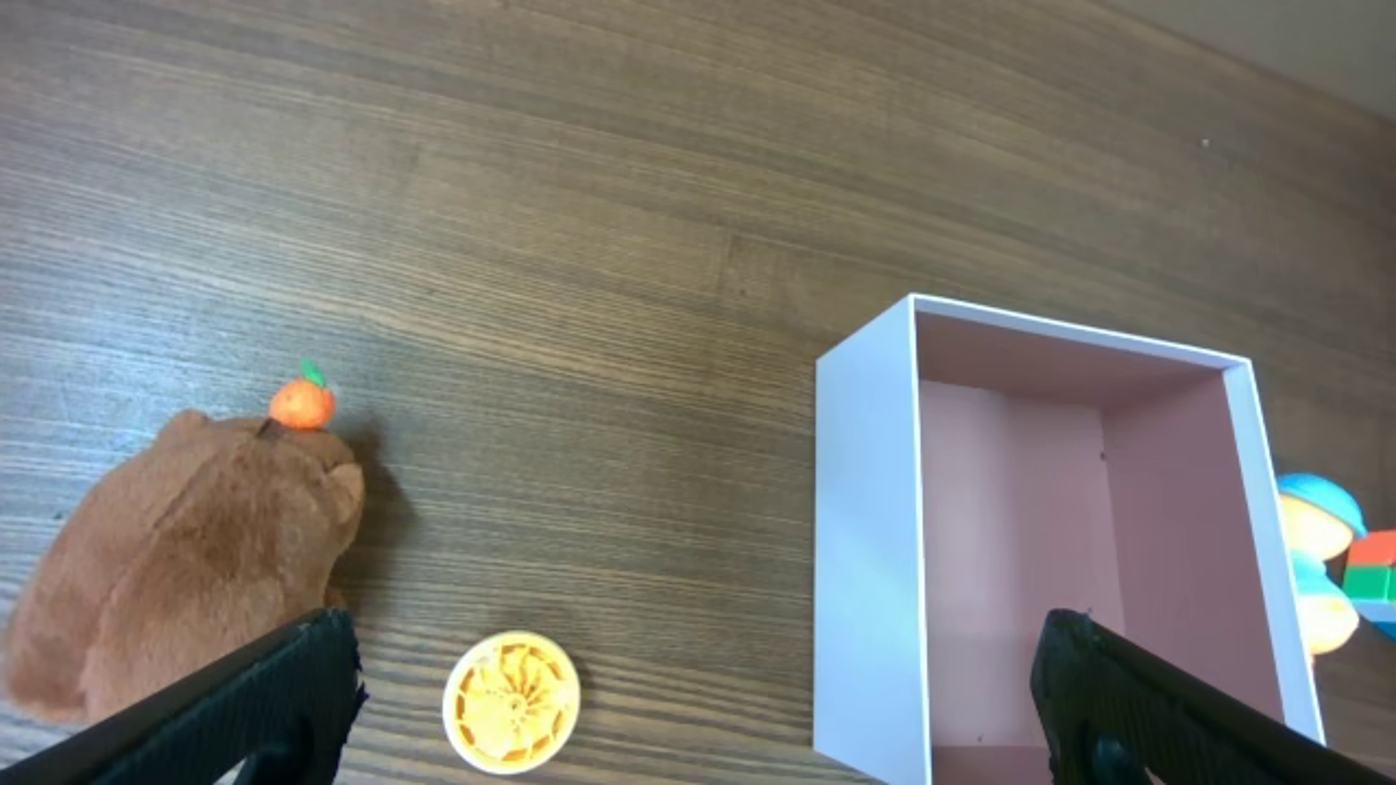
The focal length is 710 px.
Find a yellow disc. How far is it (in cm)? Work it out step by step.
Pixel: (511, 701)
Opposite edges: (443, 702), (579, 702)
Span in pixels = 579 - 443 = 136 px
Real span ≈ 5.1 cm
Depth = focal length · real span / span in pixels = 710 · 5.1 / 136 = 26.6 cm
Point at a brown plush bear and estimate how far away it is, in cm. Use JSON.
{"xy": [201, 544], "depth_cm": 20.8}
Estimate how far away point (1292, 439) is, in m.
0.462
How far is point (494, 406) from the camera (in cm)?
32.4
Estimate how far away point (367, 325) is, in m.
0.318
